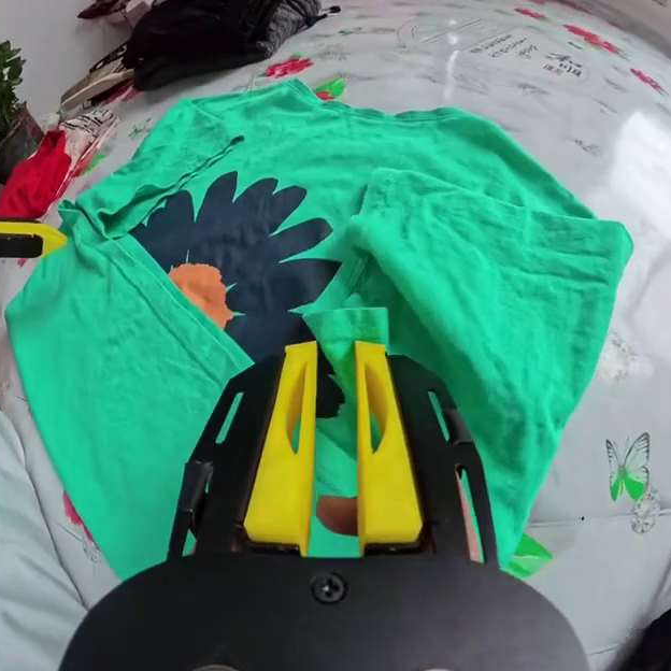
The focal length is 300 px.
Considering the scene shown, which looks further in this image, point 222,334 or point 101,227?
point 101,227

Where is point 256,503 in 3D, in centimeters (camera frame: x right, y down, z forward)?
(-1.8, 3.9, 6.2)

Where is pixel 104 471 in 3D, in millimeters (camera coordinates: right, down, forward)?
(-215, 124, 214)

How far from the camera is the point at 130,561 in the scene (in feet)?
0.595

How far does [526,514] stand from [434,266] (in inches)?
7.18

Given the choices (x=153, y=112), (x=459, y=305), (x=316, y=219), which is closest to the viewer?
(x=459, y=305)

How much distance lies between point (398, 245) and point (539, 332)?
12.2cm

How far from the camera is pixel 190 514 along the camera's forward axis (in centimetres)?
5.9

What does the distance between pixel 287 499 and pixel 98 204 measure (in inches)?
19.17

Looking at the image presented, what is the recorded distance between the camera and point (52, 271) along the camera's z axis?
0.333 metres

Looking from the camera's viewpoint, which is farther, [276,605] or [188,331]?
[188,331]

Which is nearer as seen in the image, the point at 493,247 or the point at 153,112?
the point at 493,247

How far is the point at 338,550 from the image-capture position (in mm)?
169

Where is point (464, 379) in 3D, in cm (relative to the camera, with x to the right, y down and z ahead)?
(8.4, 2.7, 18.7)

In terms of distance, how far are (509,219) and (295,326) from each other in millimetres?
199

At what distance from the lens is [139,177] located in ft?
1.155

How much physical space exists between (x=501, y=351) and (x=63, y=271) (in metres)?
0.528

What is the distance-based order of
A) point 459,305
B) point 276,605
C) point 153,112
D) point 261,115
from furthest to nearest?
1. point 153,112
2. point 261,115
3. point 459,305
4. point 276,605

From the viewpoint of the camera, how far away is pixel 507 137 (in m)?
0.239

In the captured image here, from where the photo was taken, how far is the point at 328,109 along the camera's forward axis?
1.043 ft

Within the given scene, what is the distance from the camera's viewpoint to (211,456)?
0.072m

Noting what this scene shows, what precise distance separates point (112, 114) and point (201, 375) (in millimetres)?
761

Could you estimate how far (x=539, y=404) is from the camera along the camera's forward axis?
0.167 m
